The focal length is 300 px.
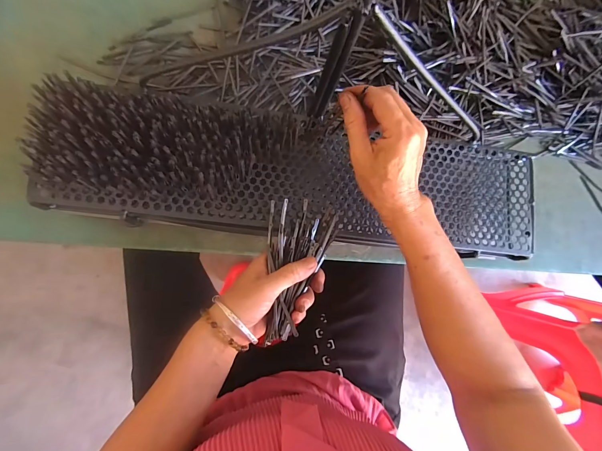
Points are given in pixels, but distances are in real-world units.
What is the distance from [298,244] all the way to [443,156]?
8.97 inches

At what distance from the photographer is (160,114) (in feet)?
1.039

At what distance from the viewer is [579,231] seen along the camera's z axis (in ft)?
1.689

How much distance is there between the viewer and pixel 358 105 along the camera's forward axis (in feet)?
0.898

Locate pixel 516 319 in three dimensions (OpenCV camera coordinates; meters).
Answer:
(0.658, 0.286, 0.920)

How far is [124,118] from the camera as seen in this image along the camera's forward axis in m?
0.310

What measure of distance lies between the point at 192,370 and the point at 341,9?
33.6cm

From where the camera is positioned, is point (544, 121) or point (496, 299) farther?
point (496, 299)

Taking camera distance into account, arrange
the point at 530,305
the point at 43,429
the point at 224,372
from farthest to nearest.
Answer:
the point at 530,305, the point at 43,429, the point at 224,372

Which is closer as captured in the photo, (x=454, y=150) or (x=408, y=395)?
(x=454, y=150)

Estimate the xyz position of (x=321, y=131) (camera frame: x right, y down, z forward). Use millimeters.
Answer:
(25, -115, 369)

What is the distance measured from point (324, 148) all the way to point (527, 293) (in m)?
1.079

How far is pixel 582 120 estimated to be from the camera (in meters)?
0.522

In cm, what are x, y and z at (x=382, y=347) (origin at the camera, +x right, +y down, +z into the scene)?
(12.6, 18.8, 46.5)

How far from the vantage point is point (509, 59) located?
1.501 feet

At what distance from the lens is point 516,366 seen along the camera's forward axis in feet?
0.929

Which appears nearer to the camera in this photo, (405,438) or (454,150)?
(454,150)

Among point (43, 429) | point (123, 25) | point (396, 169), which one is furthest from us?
point (43, 429)

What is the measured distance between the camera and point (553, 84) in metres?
0.499

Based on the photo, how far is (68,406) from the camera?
90.6 centimetres

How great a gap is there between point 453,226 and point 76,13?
1.934 feet

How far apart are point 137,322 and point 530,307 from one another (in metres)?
1.380

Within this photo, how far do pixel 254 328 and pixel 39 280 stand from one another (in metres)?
0.906
